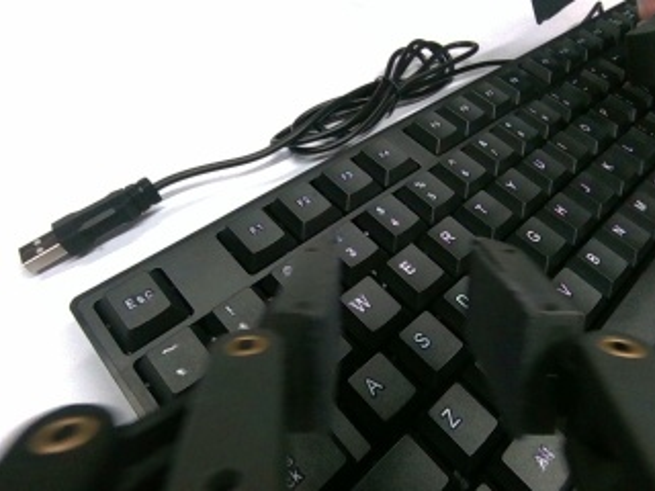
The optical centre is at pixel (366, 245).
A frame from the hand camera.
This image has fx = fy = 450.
Query: Determine the vector, in inches, from the camera's origin to the USB plug, with components along x right, y down, z forward.
Result: (-3.6, -0.2, 5.7)
